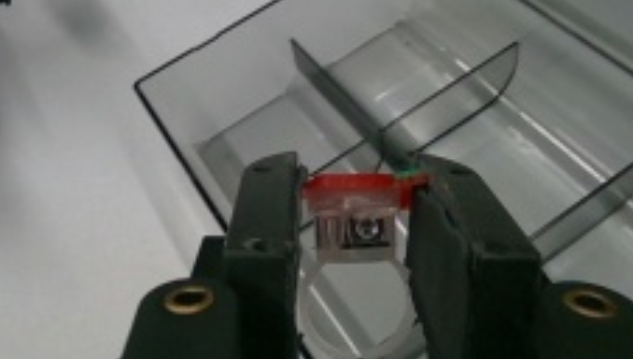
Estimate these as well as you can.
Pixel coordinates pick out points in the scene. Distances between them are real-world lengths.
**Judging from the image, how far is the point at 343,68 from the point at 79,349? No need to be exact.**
Roughly 148 millimeters in a straight line.

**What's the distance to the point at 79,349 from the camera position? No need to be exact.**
Around 211 millimeters.

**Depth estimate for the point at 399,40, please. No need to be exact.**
Depth: 258 millimeters.

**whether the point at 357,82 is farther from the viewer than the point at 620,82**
Yes

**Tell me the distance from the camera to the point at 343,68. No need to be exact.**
It's roughly 256 millimeters from the lens.

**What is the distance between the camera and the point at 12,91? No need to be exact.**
Maybe 293 millimeters.

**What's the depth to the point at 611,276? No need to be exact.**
187 millimeters from the camera.

